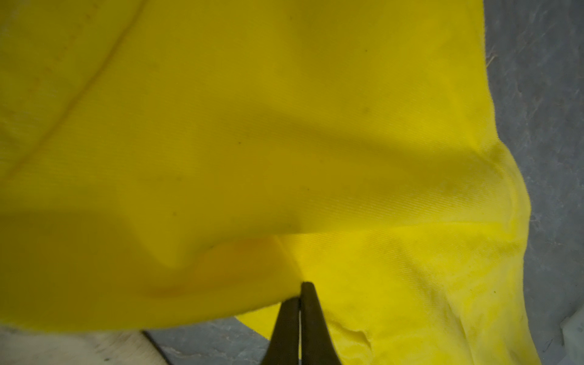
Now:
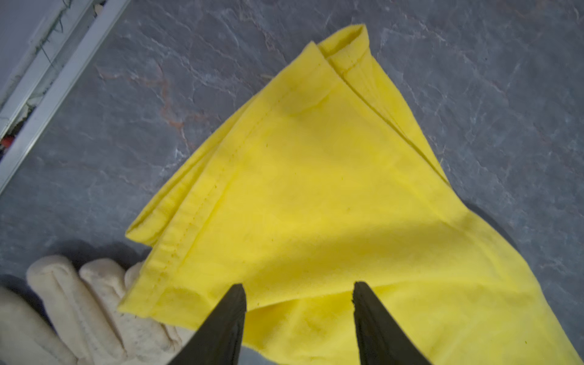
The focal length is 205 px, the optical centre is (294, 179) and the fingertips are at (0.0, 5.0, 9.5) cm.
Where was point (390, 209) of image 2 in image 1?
[419, 121]
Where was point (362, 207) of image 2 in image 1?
[385, 110]
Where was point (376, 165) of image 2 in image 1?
[417, 43]
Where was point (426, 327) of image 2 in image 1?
[420, 272]
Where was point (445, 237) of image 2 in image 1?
[473, 169]
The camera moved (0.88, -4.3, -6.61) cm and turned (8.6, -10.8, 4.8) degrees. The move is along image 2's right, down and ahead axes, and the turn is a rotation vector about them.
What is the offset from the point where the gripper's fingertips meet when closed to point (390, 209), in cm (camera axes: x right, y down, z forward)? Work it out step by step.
Same point in image 1: (419, 121)
Lens distortion: small
With the camera's turn undone = (419, 121) rotated by (-8.6, 10.8, -4.8) degrees = (468, 134)
Parallax in x = 468 − 390 = 78 px
Pixels from centre = 468 − 294 = 174 px
Depth = (focal length × move right − pixels from centre × move ahead) / parallax = (205 × 0.88 − 174 × (-6.61)) / 78 = (180.4 − (-1150.14)) / 78 = 1330.54 / 78 = 17.1 cm
Right of the camera ≈ 8.0 cm
Down from the camera ≈ 2.3 cm
Offset = (right, down, depth) − fingertips = (8.0, 2.3, 17.1) − (0.0, 5.0, 9.5) = (8.0, -2.7, 7.6) cm
Between the fingers? no
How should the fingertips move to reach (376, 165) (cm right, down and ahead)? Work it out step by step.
Same point in image 1: (417, 43)
Lens distortion: small
With the camera's turn undone = (417, 43) rotated by (-8.6, 10.8, -4.8) degrees = (450, 58)
Parallax in y = 58 − 165 = -107 px
Pixels from centre = 58 − 179 = -121 px
Depth = (focal length × move down − pixels from centre × move ahead) / parallax = (205 × (-4.3) − (-121) × (-6.61)) / (-107) = (-881.5 − 799.81) / (-107) = -1681.31 / (-107) = 15.7 cm
Right of the camera = (x − centre x) × depth / focal length = (376 − 294) × 15.7 / 205 = 6.3 cm
Down from the camera = (y − centre y) × depth / focal length = (165 − 179) × 15.7 / 205 = -1.1 cm
Offset = (right, down, depth) − fingertips = (6.3, -1.1, 15.7) − (0.0, 5.0, 9.5) = (6.3, -6.1, 6.2) cm
Between the fingers? no
